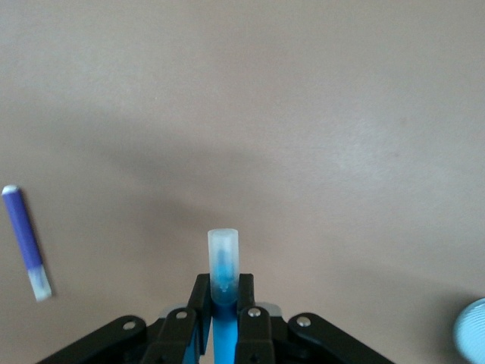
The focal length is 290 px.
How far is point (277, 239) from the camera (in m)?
0.320
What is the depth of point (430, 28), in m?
0.290
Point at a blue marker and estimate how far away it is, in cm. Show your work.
Position in the image: (10, 193)
Endpoints: (8, 185), (45, 298)
Apparent span = √((45 − 8)² + (298 − 185)²) = 119 px
True span ≈ 13.7 cm
Distance = focal length × true span / apparent span = 290 × 13.7 / 119 = 33.4 cm
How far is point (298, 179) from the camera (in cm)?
31.3
